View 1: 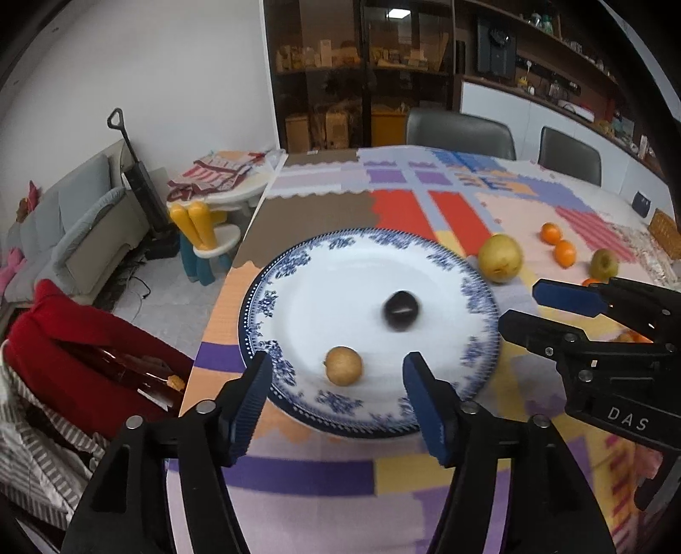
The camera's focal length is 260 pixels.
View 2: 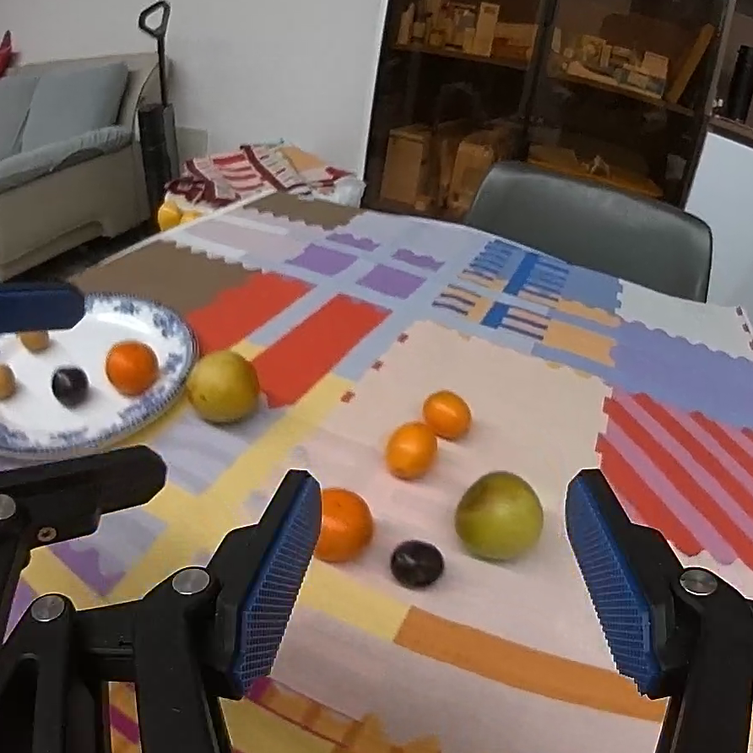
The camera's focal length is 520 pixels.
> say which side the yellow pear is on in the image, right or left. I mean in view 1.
right
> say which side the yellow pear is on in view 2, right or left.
left
